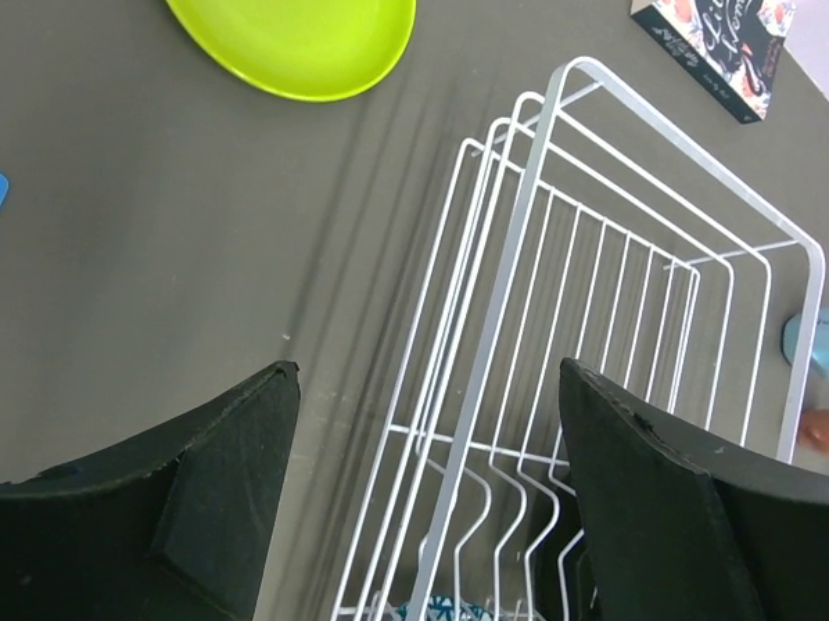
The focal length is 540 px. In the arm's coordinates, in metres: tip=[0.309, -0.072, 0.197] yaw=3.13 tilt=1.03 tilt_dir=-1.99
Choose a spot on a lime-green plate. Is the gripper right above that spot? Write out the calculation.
Lime-green plate: at (309, 35)
Where the gripper would land: (250, 346)
Gap right in the picture: about 0.028 m
Gap up in the picture: about 0.178 m
Picture right, in the arm's axes = (cos(yaw), sin(yaw)) = (cos(3.13), sin(3.13)) = (-1.000, 0.012)
Picture up, in the arm's axes = (-sin(yaw), cos(yaw)) = (-0.012, -1.000)
Move = gap right * picture right + gap up * picture up = 0.028 * (-1.000, 0.012) + 0.178 * (-0.012, -1.000) = (-0.030, -0.178) m
Goal = tip + move = (0.309, -0.072) + (-0.030, -0.178) = (0.279, -0.250) m
Length of the move = sqrt((-0.030)^2 + (-0.178)^2) = 0.181 m
Lined up (within 0.02 m)? 0.181 >= 0.02, so no
